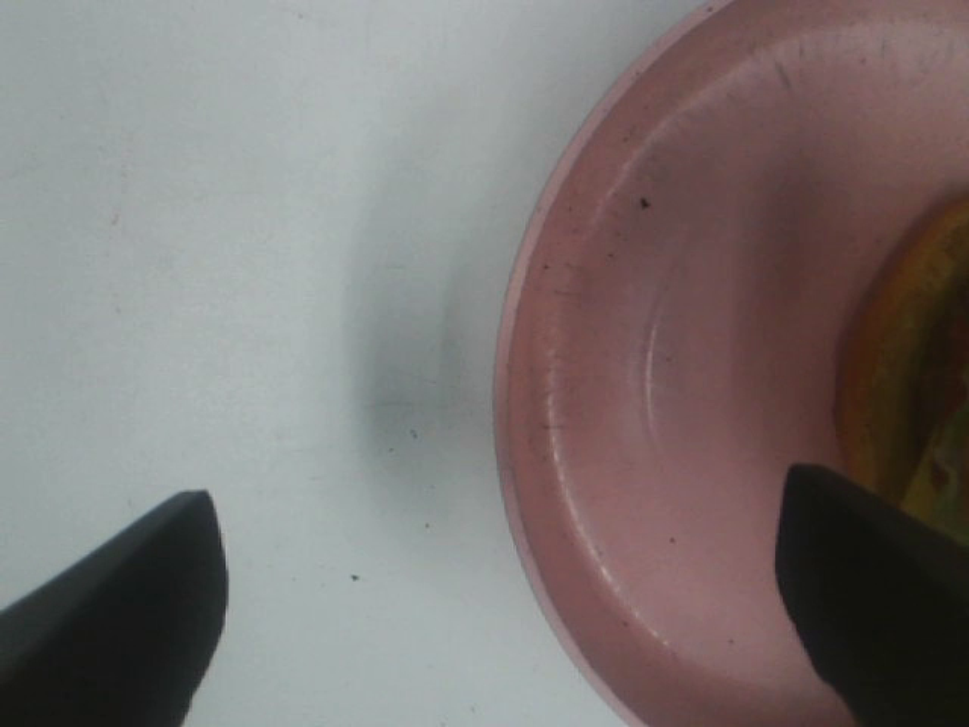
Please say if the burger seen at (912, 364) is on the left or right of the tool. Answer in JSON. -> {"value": "right"}
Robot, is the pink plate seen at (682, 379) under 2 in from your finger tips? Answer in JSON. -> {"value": false}
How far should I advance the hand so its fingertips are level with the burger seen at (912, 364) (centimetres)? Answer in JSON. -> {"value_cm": 6.7}
